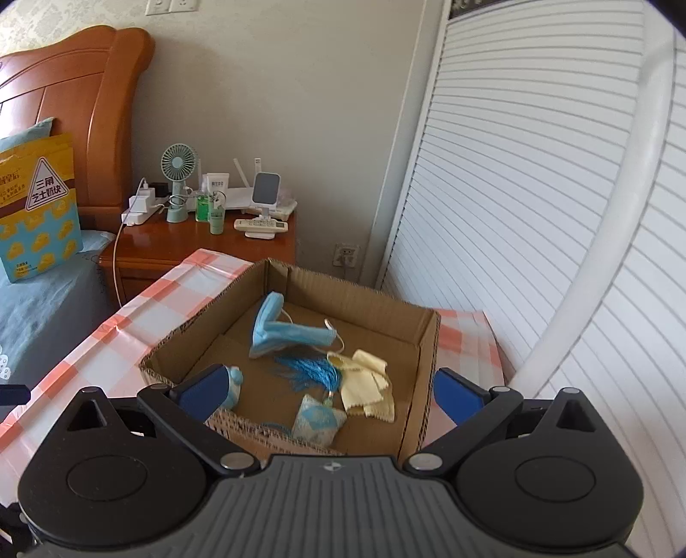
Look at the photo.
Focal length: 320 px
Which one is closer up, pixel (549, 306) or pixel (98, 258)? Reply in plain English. Looking at pixel (549, 306) and pixel (98, 258), what sits nearer the lens is pixel (549, 306).
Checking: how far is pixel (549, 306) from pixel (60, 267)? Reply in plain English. The vector from pixel (549, 306) to pixel (60, 267) has a length of 0.976 m.
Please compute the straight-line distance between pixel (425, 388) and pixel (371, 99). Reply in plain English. The direct distance between pixel (425, 388) and pixel (371, 99) works out to 0.860 m.
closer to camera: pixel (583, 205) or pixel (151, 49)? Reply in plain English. Of pixel (583, 205) and pixel (151, 49), the lower depth value goes to pixel (583, 205).
